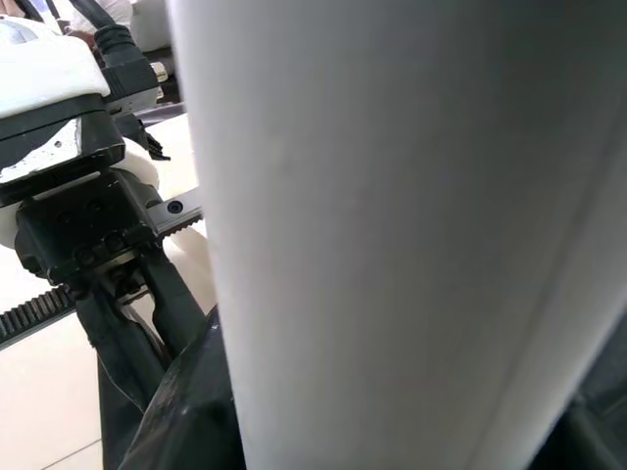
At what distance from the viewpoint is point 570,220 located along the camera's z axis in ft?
0.145

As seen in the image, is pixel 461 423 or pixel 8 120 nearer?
pixel 461 423

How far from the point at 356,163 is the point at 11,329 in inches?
5.59

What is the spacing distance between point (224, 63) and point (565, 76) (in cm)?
3.5

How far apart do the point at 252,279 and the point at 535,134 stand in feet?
0.123

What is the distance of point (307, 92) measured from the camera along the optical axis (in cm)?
4.2

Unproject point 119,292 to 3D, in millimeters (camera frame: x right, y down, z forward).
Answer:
(-71, 23, 143)

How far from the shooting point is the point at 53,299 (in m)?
0.140

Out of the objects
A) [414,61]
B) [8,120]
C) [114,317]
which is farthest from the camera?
[114,317]

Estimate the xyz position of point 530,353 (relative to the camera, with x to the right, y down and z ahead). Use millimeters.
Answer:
(29, 17, 53)

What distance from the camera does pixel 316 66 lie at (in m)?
0.041

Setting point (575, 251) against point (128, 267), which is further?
point (128, 267)

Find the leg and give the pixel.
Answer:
(411, 235)

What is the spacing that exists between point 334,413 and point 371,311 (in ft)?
0.061

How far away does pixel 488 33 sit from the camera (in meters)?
0.038

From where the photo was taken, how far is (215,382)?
0.206ft

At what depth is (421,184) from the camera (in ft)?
0.142

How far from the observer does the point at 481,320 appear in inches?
1.96
